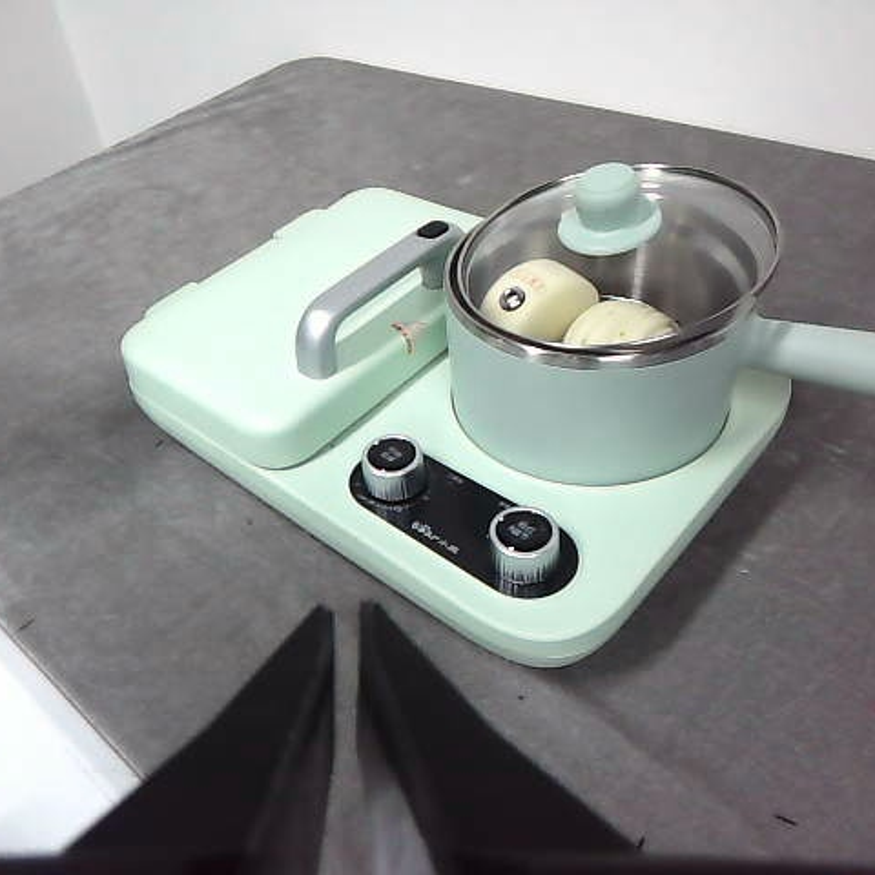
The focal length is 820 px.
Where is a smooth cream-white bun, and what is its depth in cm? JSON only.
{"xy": [536, 299], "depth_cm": 44.2}
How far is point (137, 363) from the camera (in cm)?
52.5
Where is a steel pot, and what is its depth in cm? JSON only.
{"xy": [573, 414], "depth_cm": 40.0}
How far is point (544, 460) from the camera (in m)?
0.43
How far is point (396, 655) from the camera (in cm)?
10.4
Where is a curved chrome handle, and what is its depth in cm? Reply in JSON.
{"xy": [423, 250], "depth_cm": 49.0}
